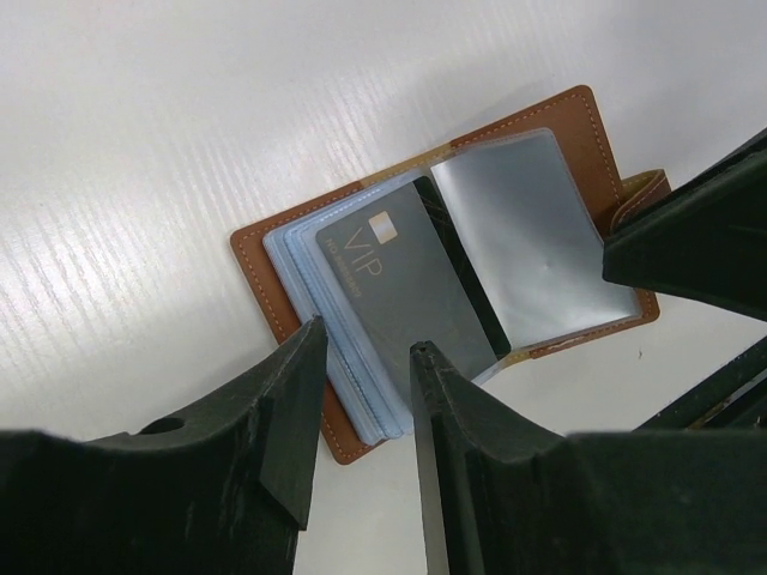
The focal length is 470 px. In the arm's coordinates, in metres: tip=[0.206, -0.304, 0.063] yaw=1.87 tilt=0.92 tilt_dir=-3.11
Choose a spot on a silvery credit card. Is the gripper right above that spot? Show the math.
Silvery credit card: pixel (385, 252)
Spot straight below the gripper: (341, 342)
Error right in the picture ≈ 0.017 m
Error up in the picture ≈ 0.035 m
Picture right, in the arm's axes = (cos(yaw), sin(yaw)) = (cos(1.87), sin(1.87)) = (-0.295, 0.956)
Picture up, in the arm's axes = (-sin(yaw), cos(yaw)) = (-0.956, -0.295)
Move = error right × picture right + error up × picture up = 0.017 × (-0.295, 0.956) + 0.035 × (-0.956, -0.295) = (-0.038, 0.006) m
Goal = tip + move = (0.206, -0.304) + (-0.038, 0.006) = (0.168, -0.298) m
Length of the move = √((-0.038)² + 0.006²) = 0.038 m
Lined up (within 0.02 m)? 0.038 ≥ 0.02, so no
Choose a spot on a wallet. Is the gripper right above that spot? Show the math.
Wallet: pixel (568, 116)
Spot straight below the gripper: (341, 342)
Error right in the picture ≈ 0.082 m
Error up in the picture ≈ 0.087 m
Picture right, in the arm's axes = (cos(yaw), sin(yaw)) = (cos(1.87), sin(1.87)) = (-0.295, 0.956)
Picture up, in the arm's axes = (-sin(yaw), cos(yaw)) = (-0.956, -0.295)
Move = error right × picture right + error up × picture up = 0.082 × (-0.295, 0.956) + 0.087 × (-0.956, -0.295) = (-0.107, 0.053) m
Goal = tip + move = (0.206, -0.304) + (-0.107, 0.053) = (0.099, -0.251) m
Length of the move = √((-0.107)² + 0.053²) = 0.119 m
Lined up (within 0.02 m)? 0.119 ≥ 0.02, so no
